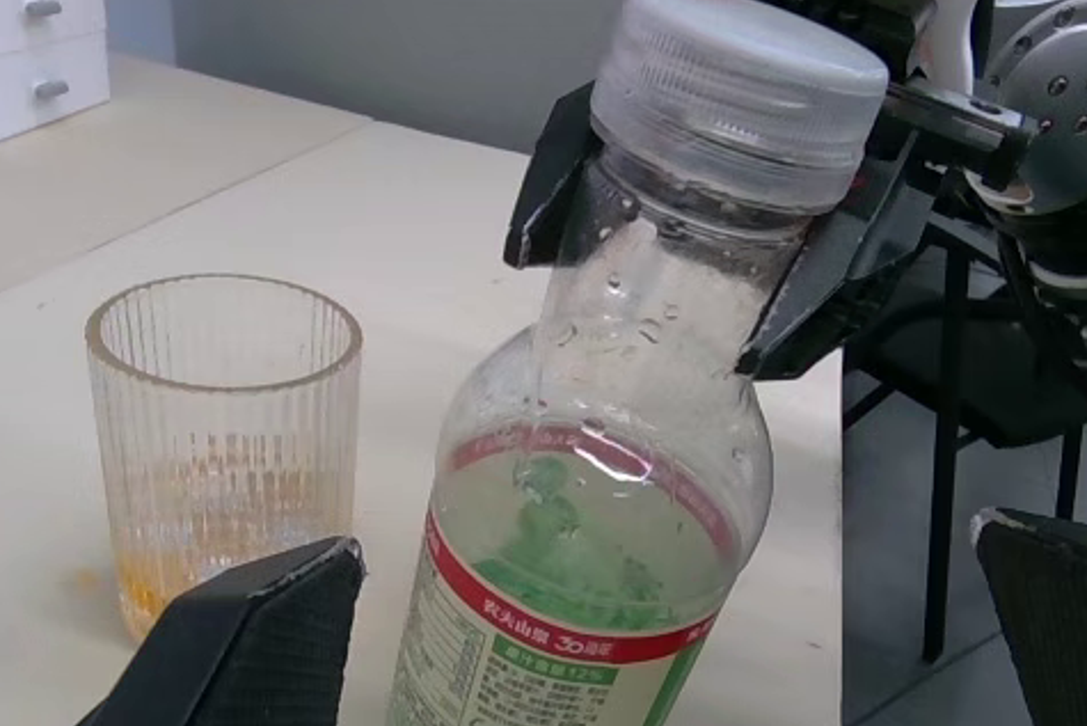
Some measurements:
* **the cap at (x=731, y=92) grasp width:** 3.8 centimeters
